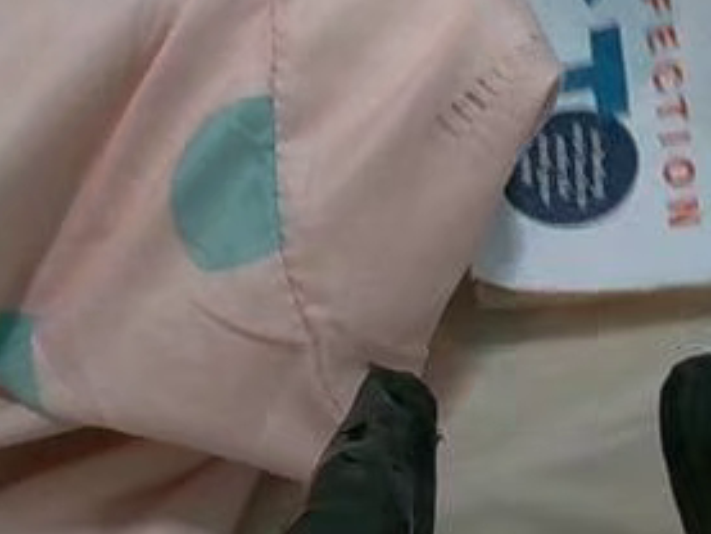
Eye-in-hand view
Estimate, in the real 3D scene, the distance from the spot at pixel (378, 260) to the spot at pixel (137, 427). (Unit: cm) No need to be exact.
Somewhere around 6 cm.
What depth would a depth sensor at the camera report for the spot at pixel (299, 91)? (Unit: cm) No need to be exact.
Somewhere near 19 cm.
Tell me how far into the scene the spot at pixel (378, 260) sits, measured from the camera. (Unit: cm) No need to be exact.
The depth is 19 cm.
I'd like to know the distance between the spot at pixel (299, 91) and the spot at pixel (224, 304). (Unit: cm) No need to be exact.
About 4 cm.
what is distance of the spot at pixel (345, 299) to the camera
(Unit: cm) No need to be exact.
Close to 19 cm.
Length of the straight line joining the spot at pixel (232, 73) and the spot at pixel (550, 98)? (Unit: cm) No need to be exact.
approx 6 cm
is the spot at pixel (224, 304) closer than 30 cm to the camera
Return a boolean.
true
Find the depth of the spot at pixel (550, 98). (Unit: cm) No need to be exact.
It's roughly 20 cm from the lens.
